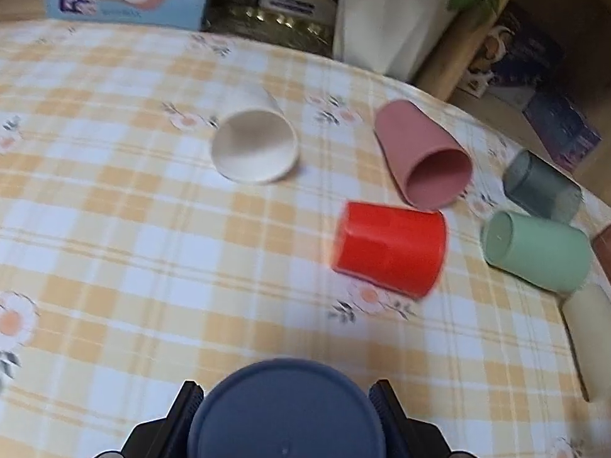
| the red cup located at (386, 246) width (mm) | 71 |
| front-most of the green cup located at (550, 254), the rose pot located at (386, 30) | green cup |
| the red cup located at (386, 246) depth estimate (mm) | 235 |
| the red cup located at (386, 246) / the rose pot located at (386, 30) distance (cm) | 35 |
